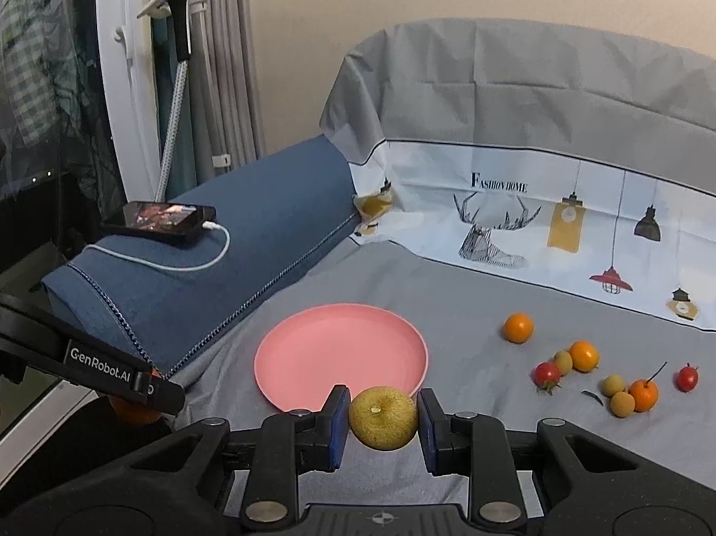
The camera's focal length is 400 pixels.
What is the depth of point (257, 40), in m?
0.97
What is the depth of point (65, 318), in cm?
34.2
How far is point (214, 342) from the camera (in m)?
0.47
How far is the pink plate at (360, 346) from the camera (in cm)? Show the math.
Real size ≈ 20.3 cm
Edge pixels: (254, 368), (423, 341)
Apparent size = sqrt((423 - 254)^2 + (368 - 341)^2) = 171 px
Distance = focal length * real size / apparent size = 400 * 20.3 / 171 = 47.5 cm
